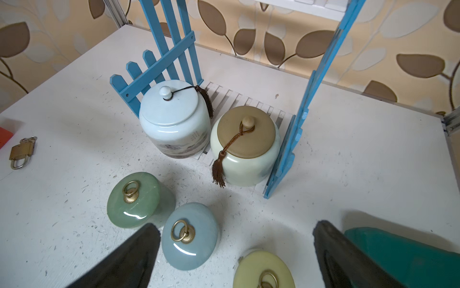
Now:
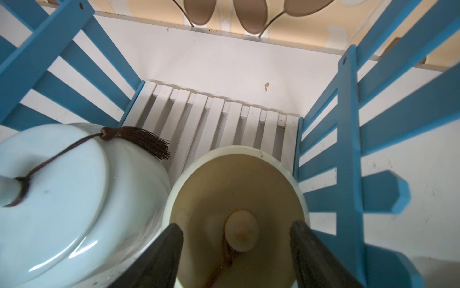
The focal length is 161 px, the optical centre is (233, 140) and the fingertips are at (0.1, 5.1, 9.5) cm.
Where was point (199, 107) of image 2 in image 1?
[232, 98]
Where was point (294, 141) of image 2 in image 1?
[287, 127]
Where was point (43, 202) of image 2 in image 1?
[176, 102]
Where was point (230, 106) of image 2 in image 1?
[251, 101]
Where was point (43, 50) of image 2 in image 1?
[175, 53]
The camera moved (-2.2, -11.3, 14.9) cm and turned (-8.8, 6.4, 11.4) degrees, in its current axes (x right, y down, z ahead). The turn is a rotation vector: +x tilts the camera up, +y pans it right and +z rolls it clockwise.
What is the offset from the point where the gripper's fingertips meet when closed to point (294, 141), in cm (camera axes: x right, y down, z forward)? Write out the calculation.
Match in image 1: (287, 127)
Lens distortion: small
With the camera's turn undone = (287, 127) rotated by (8.8, -6.4, -11.4) degrees = (263, 94)
Disparity in y = 94 − 141 = -47 px
Pixels from centre = 94 − 140 = -46 px
Depth = (focal length × move down − pixels from centre × move ahead) ÷ disparity = (161 × (-11.3) − (-46) × 14.9) ÷ (-47) = (-1819.3 − (-685.4)) ÷ (-47) = -1133.9 ÷ (-47) = 24.1 cm
Right of the camera = (x − centre x) × depth ÷ focal length = (294 − 233) × 24.1 ÷ 161 = 9.1 cm
Down from the camera = (y − centre y) × depth ÷ focal length = (141 − 140) × 24.1 ÷ 161 = 0.1 cm
From the fingertips = (right, down, depth) − fingertips = (9.1, 0.1, 24.1) − (0.1, 5.1, 9.5) = (9.0, -5.0, 14.6) cm
Between the fingers? no
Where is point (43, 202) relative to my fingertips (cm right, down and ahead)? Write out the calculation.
Match in image 1: (176, 102)
Lens distortion: small, but non-square pixels can throw off triangulation
Estimated depth ≈ 10.2 cm
Right of the camera ≈ -12.1 cm
Down from the camera ≈ 3.7 cm
From the fingertips = (right, down, depth) − fingertips = (-12.1, 3.7, 10.2) − (0.1, 5.1, 9.5) = (-12.2, -1.4, 0.7) cm
Between the fingers? no
